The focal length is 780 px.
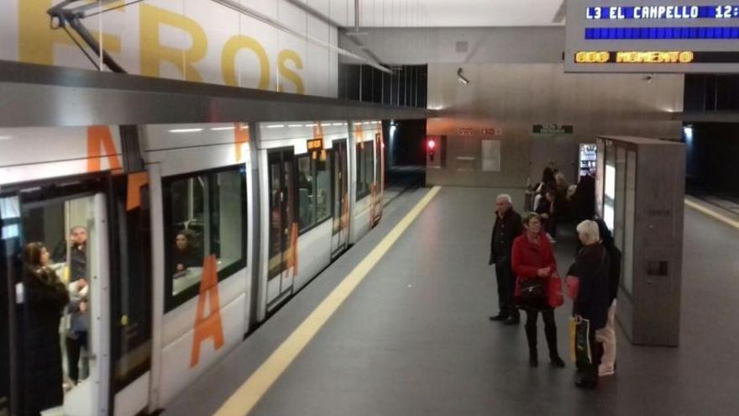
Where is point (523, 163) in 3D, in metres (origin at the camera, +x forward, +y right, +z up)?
(27.89, 5.48, 1.58)

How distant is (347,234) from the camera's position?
13.4 metres

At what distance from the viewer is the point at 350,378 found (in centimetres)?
632

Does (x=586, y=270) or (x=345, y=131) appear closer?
(x=586, y=270)

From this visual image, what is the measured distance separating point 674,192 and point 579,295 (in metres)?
1.65

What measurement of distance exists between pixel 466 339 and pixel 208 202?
2788mm

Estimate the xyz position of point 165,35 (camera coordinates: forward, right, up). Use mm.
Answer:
(12109, -3156, 2657)

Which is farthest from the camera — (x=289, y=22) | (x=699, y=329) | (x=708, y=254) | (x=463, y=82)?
(x=463, y=82)

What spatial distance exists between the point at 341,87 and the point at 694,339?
21.2 meters

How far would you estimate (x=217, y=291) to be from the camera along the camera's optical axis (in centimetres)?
673

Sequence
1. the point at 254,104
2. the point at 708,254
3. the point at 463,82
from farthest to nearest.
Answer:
the point at 463,82 > the point at 708,254 > the point at 254,104

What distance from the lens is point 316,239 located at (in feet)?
35.7

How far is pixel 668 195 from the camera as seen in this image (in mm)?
7090

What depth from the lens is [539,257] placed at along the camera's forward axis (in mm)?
6559

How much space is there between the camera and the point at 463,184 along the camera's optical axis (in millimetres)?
28047

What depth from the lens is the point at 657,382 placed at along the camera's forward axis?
6.33 m

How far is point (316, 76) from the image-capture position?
23.2 meters

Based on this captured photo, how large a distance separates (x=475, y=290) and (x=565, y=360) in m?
2.95

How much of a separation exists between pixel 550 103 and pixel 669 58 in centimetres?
1865

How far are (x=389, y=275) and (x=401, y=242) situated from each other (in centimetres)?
310

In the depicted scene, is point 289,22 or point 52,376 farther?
point 289,22

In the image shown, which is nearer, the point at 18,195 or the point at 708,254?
the point at 18,195

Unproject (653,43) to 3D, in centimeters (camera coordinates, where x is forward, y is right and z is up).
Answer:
(939, 340, 197)
